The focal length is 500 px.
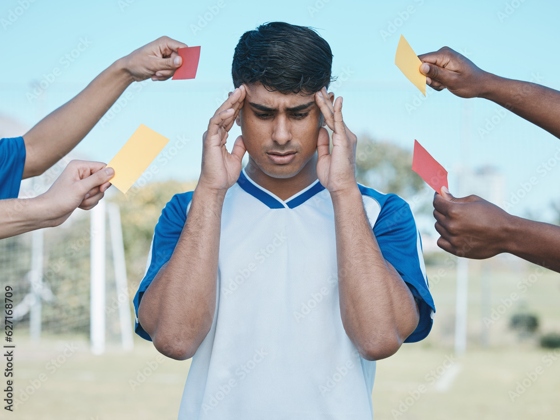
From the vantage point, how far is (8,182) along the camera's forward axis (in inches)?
95.7

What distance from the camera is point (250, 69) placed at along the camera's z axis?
80.8 inches

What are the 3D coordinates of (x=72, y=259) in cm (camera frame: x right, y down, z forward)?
(-422, 100, 1011)

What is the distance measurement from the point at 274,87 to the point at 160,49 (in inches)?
23.0

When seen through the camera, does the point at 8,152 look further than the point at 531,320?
No

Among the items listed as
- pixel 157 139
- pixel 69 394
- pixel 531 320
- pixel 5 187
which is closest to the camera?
pixel 157 139

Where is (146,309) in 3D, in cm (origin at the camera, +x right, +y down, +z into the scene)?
(-49, 37, 184)

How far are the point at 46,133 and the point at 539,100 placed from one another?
2.35m

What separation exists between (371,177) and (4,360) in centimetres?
755

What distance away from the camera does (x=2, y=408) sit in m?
6.10

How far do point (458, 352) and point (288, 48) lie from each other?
8720mm

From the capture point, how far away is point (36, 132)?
2.53 m

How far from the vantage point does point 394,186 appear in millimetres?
10017

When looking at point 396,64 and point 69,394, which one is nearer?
point 396,64

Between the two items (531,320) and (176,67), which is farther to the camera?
(531,320)

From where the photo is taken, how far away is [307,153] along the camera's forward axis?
2088mm

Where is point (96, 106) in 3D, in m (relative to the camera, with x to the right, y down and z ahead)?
(-0.91, -0.51, 2.47)

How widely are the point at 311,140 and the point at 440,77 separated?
60 centimetres

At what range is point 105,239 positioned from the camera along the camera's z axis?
34.2ft

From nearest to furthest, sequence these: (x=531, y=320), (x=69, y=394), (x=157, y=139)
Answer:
(x=157, y=139) < (x=69, y=394) < (x=531, y=320)

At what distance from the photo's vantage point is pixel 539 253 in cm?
206

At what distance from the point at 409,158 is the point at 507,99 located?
26.2 feet

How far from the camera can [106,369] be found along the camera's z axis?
8478mm
